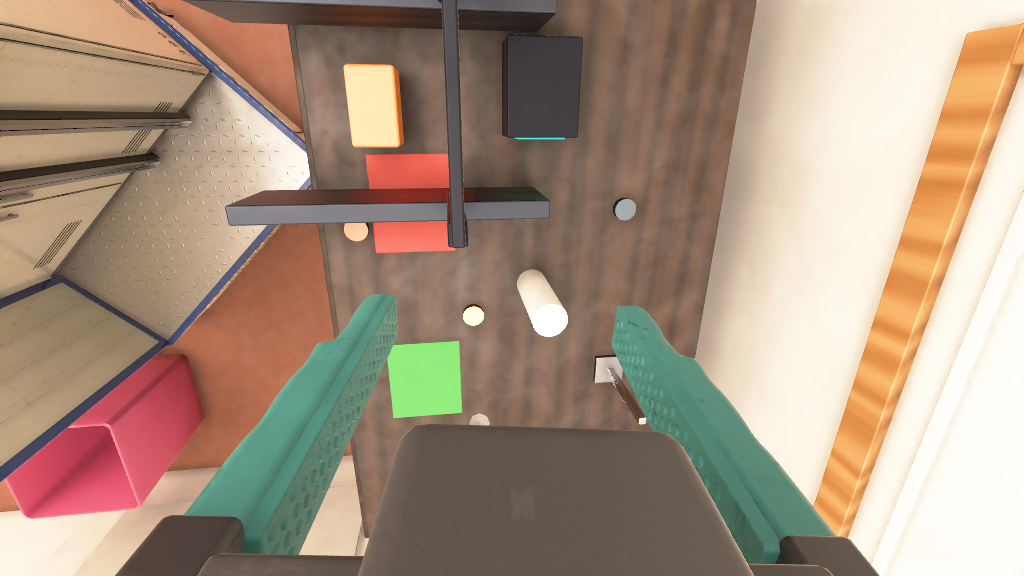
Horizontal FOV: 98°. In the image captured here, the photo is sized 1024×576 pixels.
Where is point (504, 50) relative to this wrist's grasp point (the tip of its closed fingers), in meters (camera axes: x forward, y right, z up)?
(0.313, -0.006, 0.267)

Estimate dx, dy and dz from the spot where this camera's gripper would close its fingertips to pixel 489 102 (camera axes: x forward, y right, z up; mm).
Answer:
(353, -24, 228)

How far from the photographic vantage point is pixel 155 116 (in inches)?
40.23

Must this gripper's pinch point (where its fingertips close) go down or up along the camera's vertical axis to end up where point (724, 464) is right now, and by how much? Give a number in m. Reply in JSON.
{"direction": "down", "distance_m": 0.024}

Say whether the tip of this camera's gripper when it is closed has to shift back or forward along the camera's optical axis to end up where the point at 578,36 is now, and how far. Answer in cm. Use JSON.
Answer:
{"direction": "forward", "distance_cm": 29.8}

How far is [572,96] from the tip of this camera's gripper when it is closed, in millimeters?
391

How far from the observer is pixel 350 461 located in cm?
176.4

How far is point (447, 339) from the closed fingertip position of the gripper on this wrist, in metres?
0.466

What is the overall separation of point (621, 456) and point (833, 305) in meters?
0.757

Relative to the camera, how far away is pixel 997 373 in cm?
45.7

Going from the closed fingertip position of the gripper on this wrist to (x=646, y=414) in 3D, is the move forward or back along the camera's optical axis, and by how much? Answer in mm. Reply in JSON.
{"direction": "back", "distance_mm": 39}

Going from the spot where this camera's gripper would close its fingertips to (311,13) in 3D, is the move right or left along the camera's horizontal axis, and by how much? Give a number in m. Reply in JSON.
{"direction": "left", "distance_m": 0.184}

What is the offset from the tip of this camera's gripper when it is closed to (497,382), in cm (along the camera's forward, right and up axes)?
(49.0, -1.9, -12.7)

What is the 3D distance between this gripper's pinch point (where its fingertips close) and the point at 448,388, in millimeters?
505

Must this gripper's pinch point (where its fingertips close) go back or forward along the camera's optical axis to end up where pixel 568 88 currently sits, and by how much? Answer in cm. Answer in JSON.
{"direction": "forward", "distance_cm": 31.3}

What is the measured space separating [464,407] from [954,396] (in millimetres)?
585

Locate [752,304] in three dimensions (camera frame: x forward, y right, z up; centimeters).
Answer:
(82.7, 44.4, -3.0)

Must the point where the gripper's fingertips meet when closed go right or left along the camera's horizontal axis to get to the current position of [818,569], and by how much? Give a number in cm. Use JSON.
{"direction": "right", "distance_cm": 4.3}

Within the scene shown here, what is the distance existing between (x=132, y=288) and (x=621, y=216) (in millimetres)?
1439

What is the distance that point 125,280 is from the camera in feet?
4.230
